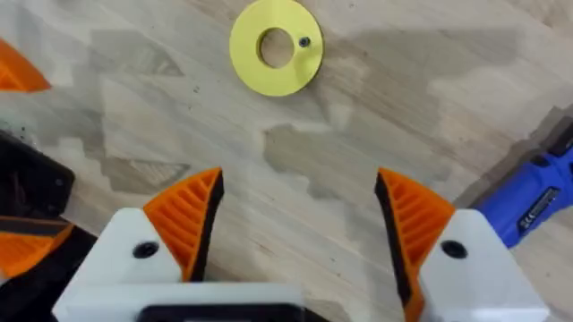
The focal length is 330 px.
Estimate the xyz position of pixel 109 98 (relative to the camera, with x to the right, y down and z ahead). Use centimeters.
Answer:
(-20.1, -6.4, 36.4)

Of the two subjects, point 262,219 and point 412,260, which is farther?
point 262,219

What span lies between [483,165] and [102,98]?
41.1 cm

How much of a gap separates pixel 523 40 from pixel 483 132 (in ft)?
0.286

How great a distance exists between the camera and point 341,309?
1.347ft

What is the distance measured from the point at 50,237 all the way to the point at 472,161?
36.6 cm

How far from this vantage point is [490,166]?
32.8 cm

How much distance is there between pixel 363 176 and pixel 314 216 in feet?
0.242

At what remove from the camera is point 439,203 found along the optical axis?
15.3cm

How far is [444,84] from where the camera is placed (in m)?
0.310

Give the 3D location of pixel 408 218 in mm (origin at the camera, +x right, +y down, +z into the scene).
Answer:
(53, 28, 147)

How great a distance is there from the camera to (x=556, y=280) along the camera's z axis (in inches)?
14.03

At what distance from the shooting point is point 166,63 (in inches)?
13.46

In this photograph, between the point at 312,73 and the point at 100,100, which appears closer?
the point at 312,73

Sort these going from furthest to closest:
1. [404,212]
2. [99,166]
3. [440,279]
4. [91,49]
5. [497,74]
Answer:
[99,166], [91,49], [497,74], [404,212], [440,279]

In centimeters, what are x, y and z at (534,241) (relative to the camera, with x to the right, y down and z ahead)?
(25.9, 9.1, 34.6)

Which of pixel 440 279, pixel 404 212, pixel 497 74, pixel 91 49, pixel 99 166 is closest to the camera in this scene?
pixel 440 279

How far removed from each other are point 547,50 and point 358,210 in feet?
0.752

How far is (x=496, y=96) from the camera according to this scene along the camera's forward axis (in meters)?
0.307

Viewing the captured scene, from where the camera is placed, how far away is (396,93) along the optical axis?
319 mm

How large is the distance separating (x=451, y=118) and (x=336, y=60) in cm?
12.6

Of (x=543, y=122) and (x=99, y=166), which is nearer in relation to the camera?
(x=543, y=122)

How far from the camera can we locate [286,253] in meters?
0.396
